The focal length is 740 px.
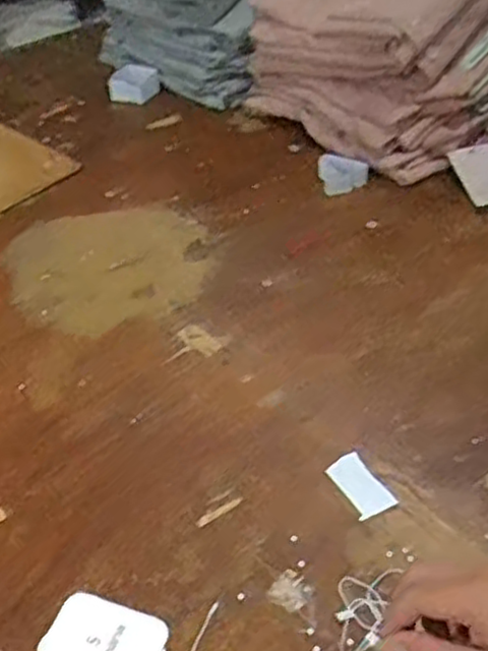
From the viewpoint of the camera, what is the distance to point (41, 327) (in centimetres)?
69.6

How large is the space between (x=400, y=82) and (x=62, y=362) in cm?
46.4

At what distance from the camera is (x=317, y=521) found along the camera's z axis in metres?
0.521

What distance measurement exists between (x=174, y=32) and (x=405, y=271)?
0.488m

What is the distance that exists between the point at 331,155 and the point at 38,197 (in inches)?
13.50

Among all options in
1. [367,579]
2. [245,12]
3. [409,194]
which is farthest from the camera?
[245,12]

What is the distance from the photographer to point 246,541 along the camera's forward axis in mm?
513

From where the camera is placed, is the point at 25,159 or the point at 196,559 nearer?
the point at 196,559

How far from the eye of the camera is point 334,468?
554 mm

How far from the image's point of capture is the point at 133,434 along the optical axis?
594mm

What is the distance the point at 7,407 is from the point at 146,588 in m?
0.225

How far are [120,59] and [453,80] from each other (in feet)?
1.667

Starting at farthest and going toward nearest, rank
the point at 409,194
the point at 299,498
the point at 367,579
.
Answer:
the point at 409,194, the point at 299,498, the point at 367,579

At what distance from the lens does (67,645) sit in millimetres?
422

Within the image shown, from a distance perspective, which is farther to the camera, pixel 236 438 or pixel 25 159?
pixel 25 159

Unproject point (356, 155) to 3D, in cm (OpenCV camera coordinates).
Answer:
(12.3, -18.5, 85.7)

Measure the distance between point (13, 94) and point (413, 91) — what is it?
582 mm

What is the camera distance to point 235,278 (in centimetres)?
75.7

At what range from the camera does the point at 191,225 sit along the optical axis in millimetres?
814

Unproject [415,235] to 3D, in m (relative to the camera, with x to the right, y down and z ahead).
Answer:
(0.176, -0.090, 0.796)

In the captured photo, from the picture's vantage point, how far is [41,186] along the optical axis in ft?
2.937

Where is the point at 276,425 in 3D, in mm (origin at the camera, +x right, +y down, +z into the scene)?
(25, 82, 597)
